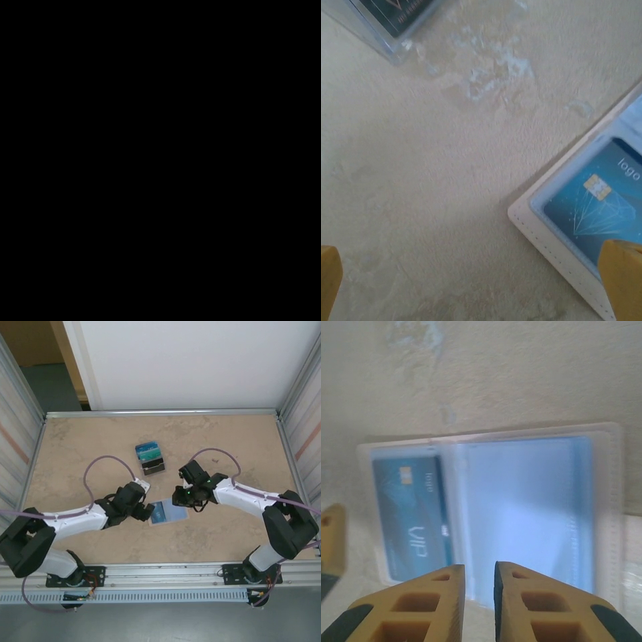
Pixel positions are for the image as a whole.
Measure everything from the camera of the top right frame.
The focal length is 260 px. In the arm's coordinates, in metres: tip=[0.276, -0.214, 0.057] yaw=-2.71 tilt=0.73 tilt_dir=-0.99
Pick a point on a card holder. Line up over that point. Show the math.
Card holder: pixel (541, 224)
Spot straight below the gripper: (478, 247)
Error right in the image ≈ 0.032 m
Error up in the image ≈ 0.010 m
Image right, in the arm's axes = (cos(yaw), sin(yaw)) = (cos(-2.71), sin(-2.71)) = (-0.908, -0.418)
Image up, in the arm's axes = (-sin(yaw), cos(yaw)) = (0.418, -0.908)
Move = error right × image right + error up × image up = 0.032 × (-0.908, -0.418) + 0.010 × (0.418, -0.908) = (-0.025, -0.022) m
New position = tip + move = (0.276, -0.214) + (-0.025, -0.022) = (0.251, -0.236) m
Distance to move = √((-0.025)² + (-0.022)²) = 0.033 m
Lined up before the move (within 0.02 m)? 0.033 ≥ 0.02, so no
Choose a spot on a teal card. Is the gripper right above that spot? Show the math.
Teal card: pixel (608, 194)
Spot straight below the gripper: (478, 247)
Error right in the image ≈ 0.064 m
Error up in the image ≈ 0.024 m
Image right, in the arm's axes = (cos(yaw), sin(yaw)) = (cos(-2.71), sin(-2.71)) = (-0.908, -0.418)
Image up, in the arm's axes = (-sin(yaw), cos(yaw)) = (0.418, -0.908)
Move = error right × image right + error up × image up = 0.064 × (-0.908, -0.418) + 0.024 × (0.418, -0.908) = (-0.048, -0.049) m
New position = tip + move = (0.276, -0.214) + (-0.048, -0.049) = (0.228, -0.263) m
Distance to move = √((-0.048)² + (-0.049)²) = 0.069 m
Lined up (within 0.02 m)? 0.069 ≥ 0.02, so no
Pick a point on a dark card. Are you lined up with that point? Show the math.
Dark card: pixel (397, 13)
Spot straight below the gripper: (478, 247)
Error right in the image ≈ -0.044 m
Error up in the image ≈ 0.130 m
Image right, in the arm's axes = (cos(yaw), sin(yaw)) = (cos(-2.71), sin(-2.71)) = (-0.908, -0.418)
Image up, in the arm's axes = (-sin(yaw), cos(yaw)) = (0.418, -0.908)
Move = error right × image right + error up × image up = -0.044 × (-0.908, -0.418) + 0.130 × (0.418, -0.908) = (0.094, -0.100) m
New position = tip + move = (0.276, -0.214) + (0.094, -0.100) = (0.370, -0.314) m
Distance to move = √(0.094² + (-0.100)²) = 0.137 m
Lined up (within 0.02 m)? 0.137 ≥ 0.02, so no
